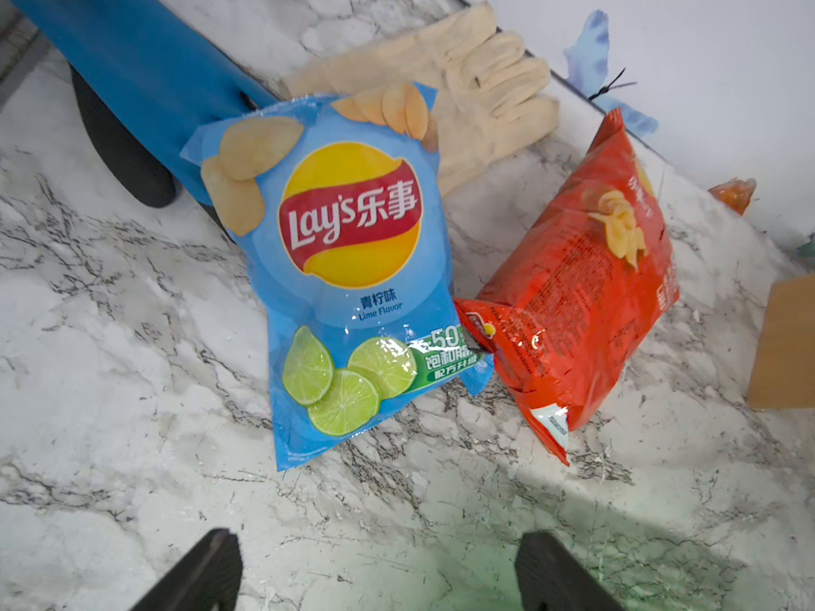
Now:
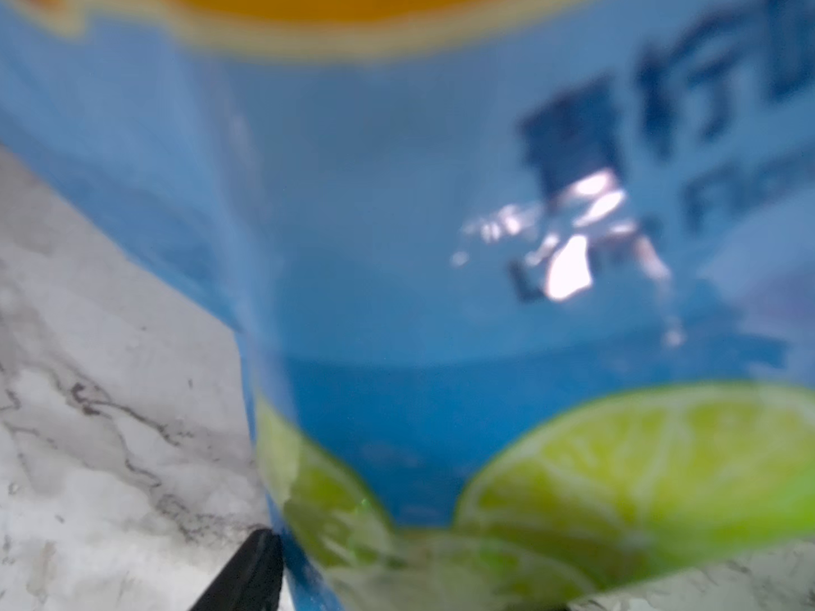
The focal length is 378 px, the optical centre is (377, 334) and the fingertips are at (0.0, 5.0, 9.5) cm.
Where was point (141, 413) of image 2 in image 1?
[226, 365]
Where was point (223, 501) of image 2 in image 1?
[253, 407]
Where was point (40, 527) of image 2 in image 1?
[172, 407]
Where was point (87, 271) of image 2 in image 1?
[217, 308]
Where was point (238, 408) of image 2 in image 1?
[265, 369]
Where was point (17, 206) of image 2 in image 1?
[197, 280]
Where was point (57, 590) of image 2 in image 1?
[172, 436]
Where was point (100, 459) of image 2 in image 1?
[205, 381]
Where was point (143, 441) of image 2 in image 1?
[225, 377]
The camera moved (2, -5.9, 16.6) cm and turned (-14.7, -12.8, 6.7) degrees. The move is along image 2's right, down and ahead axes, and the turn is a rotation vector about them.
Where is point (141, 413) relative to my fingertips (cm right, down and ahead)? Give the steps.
Match in image 1: (226, 365)
Lens distortion: small
Without the rotation = (226, 365) rotated by (14.7, 12.8, -6.7) degrees = (316, 280)
Shift in x = 316 - 141 = 175 px
Pixels from centre = 316 - 377 = -61 px
Depth = (focal length × move right - pixels from centre × move ahead) / shift = (378 × 2 - (-61) × 16.6) / 175 = (756 - (-1012.6)) / 175 = 1768.6 / 175 = 10.1 cm
Right of the camera = (x - centre x) × depth / focal length = (141 - 377) × 10.1 / 378 = -6.3 cm
Down from the camera = (y - centre y) × depth / focal length = (413 - 334) × 10.1 / 378 = 2.1 cm
Offset = (right, down, depth) - fingertips = (-6.3, 2.1, 10.1) - (0.0, 5.0, 9.5) = (-6.3, -2.9, 0.6) cm
Is that point where the fingertips would close? no
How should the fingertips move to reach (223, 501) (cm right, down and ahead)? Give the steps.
Match in image 1: (253, 407)
Lens distortion: small
Without the rotation = (253, 407) rotated by (14.7, 12.8, -6.7) degrees = (346, 316)
Shift in y = 316 - 501 = -185 px
Pixels from centre = 316 - 334 = -18 px
Depth = (focal length × move down - pixels from centre × move ahead) / shift = (378 × (-5.9) - (-18) × 16.6) / (-185) = (-2230.2 - (-298.8)) / (-185) = -1931.4 / (-185) = 10.4 cm
Right of the camera ≈ -4.2 cm
Down from the camera ≈ 4.3 cm
Offset = (right, down, depth) - fingertips = (-4.2, 4.3, 10.4) - (0.0, 5.0, 9.5) = (-4.2, -0.7, 0.9) cm
Is that point where the fingertips would close? maybe
